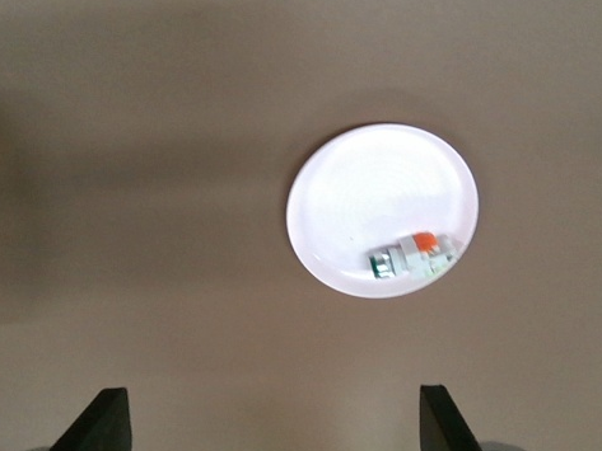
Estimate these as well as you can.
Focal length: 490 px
Q: Of point (134,436) and point (243,106), which is a longer way from the camera?
(A) point (243,106) (B) point (134,436)
A: B
Q: Of point (103,14) and point (341,282), which is a longer way from the camera?
(A) point (103,14) (B) point (341,282)
A: B
Q: Of point (349,310) and point (232,93), which is a longer way from the camera?
(A) point (349,310) (B) point (232,93)
A: A
Q: distance from point (243,106) to point (134,436)?
(A) 164.0 cm (B) 43.7 cm (C) 105.5 cm (D) 67.9 cm
A: B
Q: Point (103,14) from point (372,29), distance?
(A) 22.7 cm (B) 39.2 cm (C) 13.2 cm (D) 7.6 cm
A: A
Q: What's the depth of point (372,29) in this frame?
(A) 41.8 cm (B) 77.7 cm
A: A
Q: Find the real distance, not the image one, between point (341,282) and point (349,310).
(A) 4.5 cm (B) 7.7 cm
A: A
